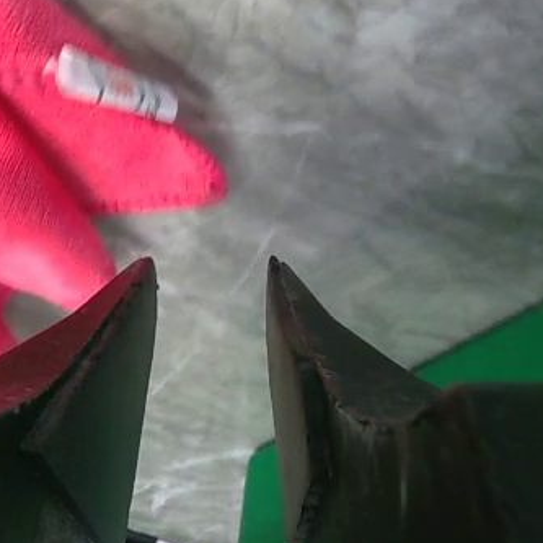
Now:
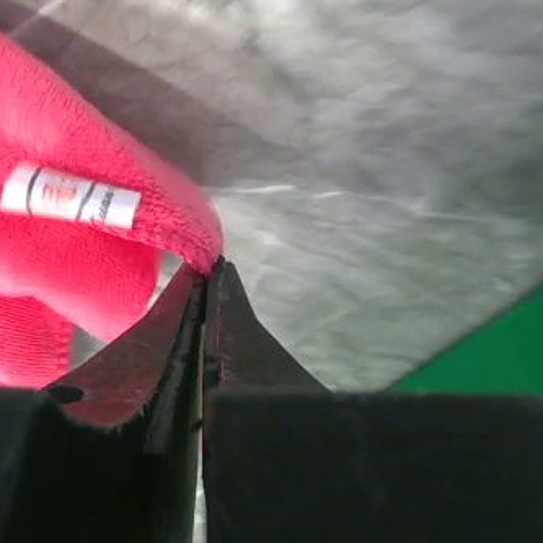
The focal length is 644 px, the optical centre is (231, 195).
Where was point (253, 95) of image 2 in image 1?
[275, 1]
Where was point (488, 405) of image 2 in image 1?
on the gripper
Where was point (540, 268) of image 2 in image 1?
out of view
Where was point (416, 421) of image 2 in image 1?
on the gripper
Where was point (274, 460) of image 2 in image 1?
on the gripper
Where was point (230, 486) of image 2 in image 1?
on the gripper
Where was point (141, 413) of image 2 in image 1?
on the gripper
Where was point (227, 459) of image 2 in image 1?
on the gripper
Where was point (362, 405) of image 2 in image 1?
on the gripper
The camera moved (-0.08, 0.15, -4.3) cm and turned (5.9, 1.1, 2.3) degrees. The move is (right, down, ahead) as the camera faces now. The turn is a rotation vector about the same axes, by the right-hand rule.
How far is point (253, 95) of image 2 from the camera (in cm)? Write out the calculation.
Match in image 1: (275, 1)
Lens distortion: small
Corrected for the turn = (275, 1) rotated by (-5.9, -1.1, -2.3) degrees = (255, 70)
Parallax in y = 70 − 95 = -25 px
Pixels from centre = 70 − 195 = -125 px
Depth = (focal length × move down − pixels from centre × move ahead) ÷ parallax = (644 × 0.15 − (-125) × (-4.3)) ÷ (-25) = (96.6 − 537.5) ÷ (-25) = -440.9 ÷ (-25) = 17.6 cm
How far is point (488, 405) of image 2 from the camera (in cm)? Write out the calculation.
Match in image 1: it moves with the camera, so can't triangulate
Depth ≈ 3.3 cm
